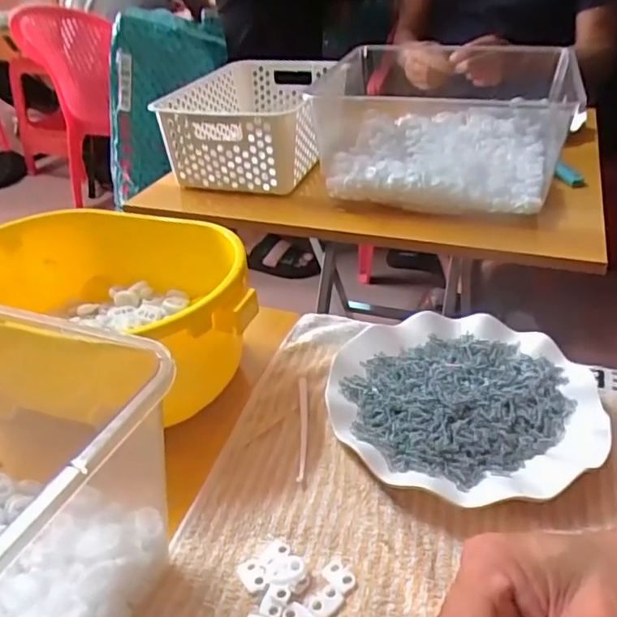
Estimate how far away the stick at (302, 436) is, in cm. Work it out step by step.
Opposite edges: (303, 376), (301, 484)
Physical span ~ 7.6 cm
Span in the image = sqrt((303 - 301)**2 + (484 - 376)**2) = 108 px
Focal length ~ 580 px
Depth = focal length * physical span / span in the image = 580 * 7.6 / 108 = 40.8 cm
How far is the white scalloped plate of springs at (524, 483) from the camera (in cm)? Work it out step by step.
Opposite edges: (326, 409), (606, 411)
Physical span ~ 20.0 cm
Span in the image = sqrt((606 - 326)**2 + (411 - 409)**2) = 280 px
Depth = focal length * physical span / span in the image = 580 * 20.0 / 280 = 41.4 cm
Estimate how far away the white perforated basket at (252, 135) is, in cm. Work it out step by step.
Opposite edges: (147, 108), (310, 108)
Physical span ~ 24.1 cm
Span in the image = 310 - 147 = 163 px
Depth = focal length * physical span / span in the image = 580 * 24.1 / 163 = 85.8 cm
